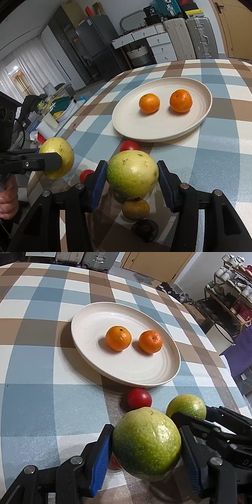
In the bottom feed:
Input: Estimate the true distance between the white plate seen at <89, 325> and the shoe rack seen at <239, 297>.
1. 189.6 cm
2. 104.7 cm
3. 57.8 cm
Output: 1.
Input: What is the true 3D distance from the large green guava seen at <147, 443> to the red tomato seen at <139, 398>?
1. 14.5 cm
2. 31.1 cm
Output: 1.
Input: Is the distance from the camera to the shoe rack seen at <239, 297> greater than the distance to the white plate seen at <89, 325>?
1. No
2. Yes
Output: 2.
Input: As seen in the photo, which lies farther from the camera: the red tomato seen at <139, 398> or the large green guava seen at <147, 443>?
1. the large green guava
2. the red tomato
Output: 2.
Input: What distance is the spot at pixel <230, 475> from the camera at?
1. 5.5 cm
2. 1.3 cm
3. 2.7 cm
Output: 1.
